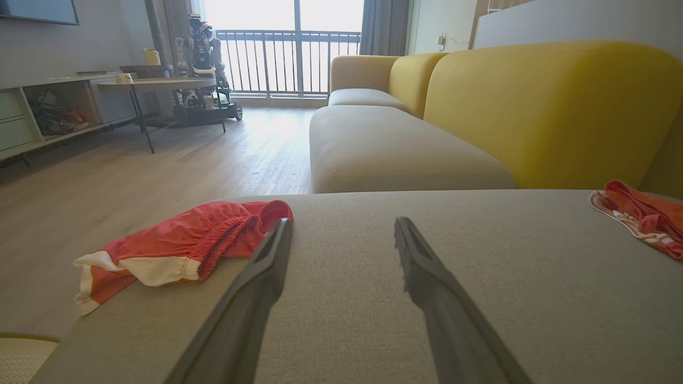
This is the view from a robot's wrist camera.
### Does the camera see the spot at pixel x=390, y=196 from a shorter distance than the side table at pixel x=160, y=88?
yes

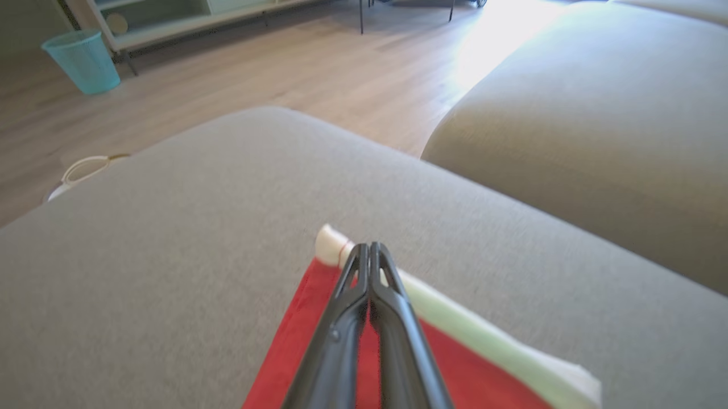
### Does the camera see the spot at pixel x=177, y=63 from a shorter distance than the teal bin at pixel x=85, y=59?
no

